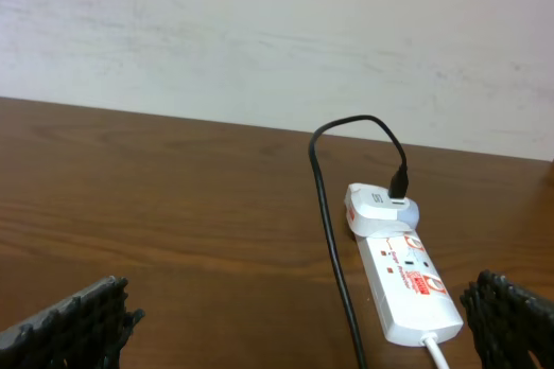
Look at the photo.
Check the length of the white adaptor.
6.5 inches
depth of the white adaptor
10.6 inches
